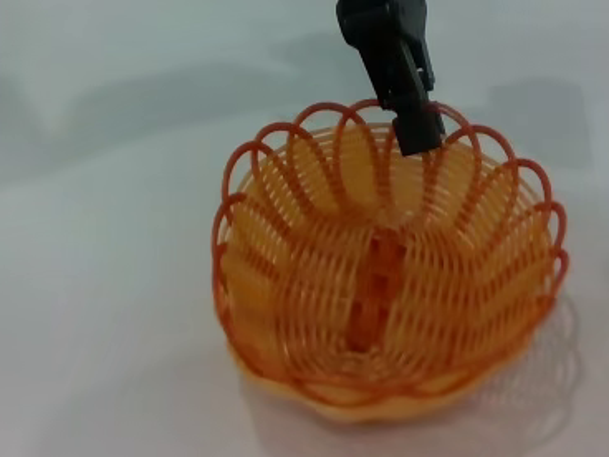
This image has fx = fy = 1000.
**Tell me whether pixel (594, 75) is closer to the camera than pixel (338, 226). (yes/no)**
no

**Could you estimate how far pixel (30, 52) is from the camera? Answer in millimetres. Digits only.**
596

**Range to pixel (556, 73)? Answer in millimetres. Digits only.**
611

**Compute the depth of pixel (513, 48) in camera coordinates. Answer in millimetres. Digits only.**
636

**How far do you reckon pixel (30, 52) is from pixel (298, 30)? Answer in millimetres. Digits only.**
170

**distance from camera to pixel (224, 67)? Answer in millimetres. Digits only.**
597

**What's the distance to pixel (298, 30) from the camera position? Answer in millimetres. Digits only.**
644

